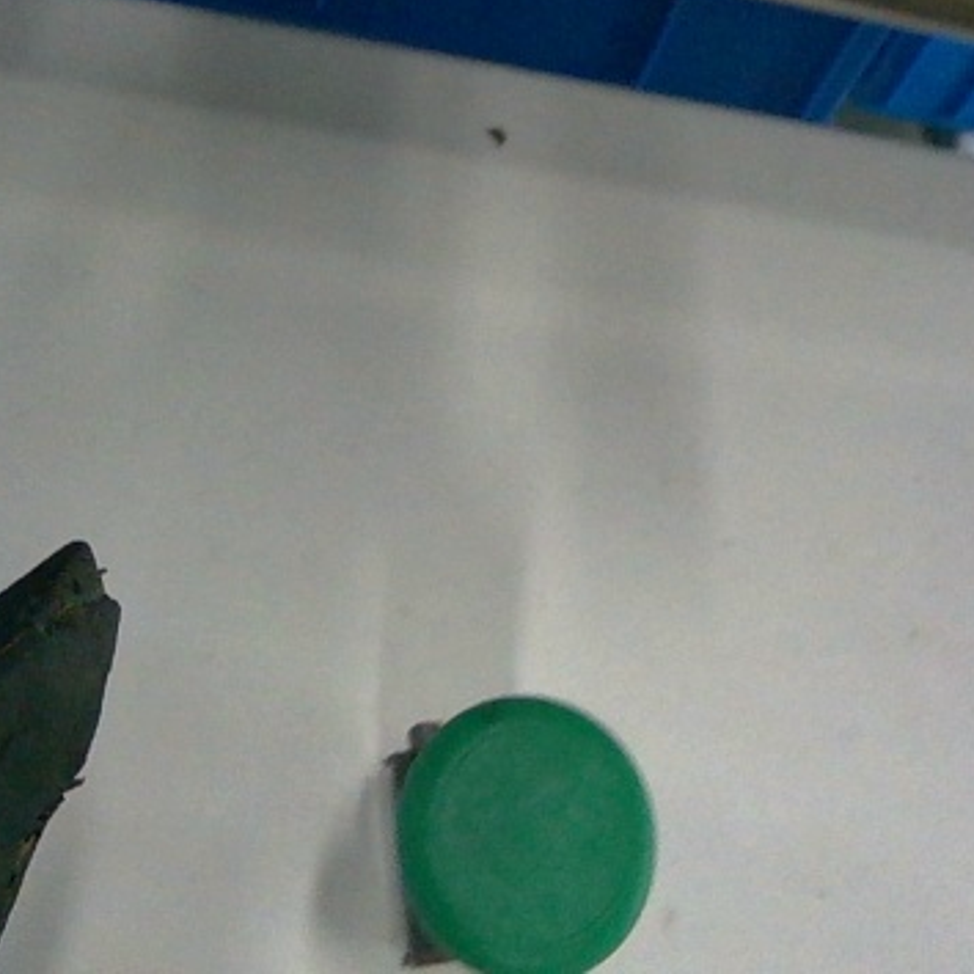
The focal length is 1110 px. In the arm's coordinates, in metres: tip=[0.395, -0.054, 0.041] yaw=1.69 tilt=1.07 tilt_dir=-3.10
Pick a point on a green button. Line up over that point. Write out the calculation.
Green button: at (524, 832)
Spot straight below the gripper: (462, 730)
Offset right in the image ≈ 0.009 m
Offset up in the image ≈ -0.013 m
Image right, in the arm's axes = (cos(yaw), sin(yaw)) = (cos(1.69), sin(1.69)) = (-0.119, 0.993)
Image up, in the arm's axes = (-sin(yaw), cos(yaw)) = (-0.993, -0.119)
Move = offset right × image right + offset up × image up = 0.009 × (-0.119, 0.993) + (-0.013) × (-0.993, -0.119) = (0.012, 0.010) m
New position = tip + move = (0.395, -0.054) + (0.012, 0.010) = (0.407, -0.044) m
Length of the move = √(0.012² + 0.010²) = 0.016 m
Lined up already (within 0.02 m)? 0.016 < 0.02, so yes
